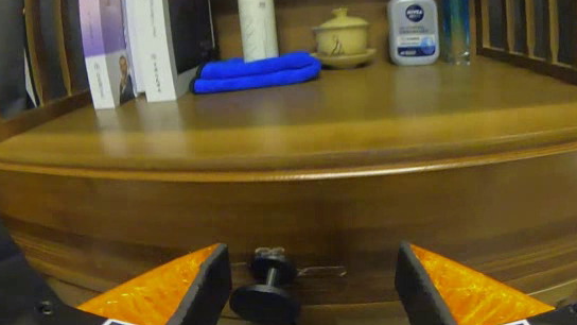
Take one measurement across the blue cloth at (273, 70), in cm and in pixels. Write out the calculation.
Physical span ~ 13.2 cm
Endpoints: (194, 79), (320, 65)
Span in the image = sqrt((320 - 194)**2 + (79 - 65)**2) = 127 px
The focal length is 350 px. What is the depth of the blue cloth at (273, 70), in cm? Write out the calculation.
Depth = focal length * physical span / span in the image = 350 * 13.2 / 127 = 36.4 cm
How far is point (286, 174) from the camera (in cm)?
16.5
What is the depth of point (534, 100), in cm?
23.3
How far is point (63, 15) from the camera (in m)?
0.29
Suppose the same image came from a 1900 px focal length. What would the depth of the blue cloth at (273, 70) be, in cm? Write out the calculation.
Depth = focal length * physical span / span in the image = 1900 * 13.2 / 127 = 197.5 cm
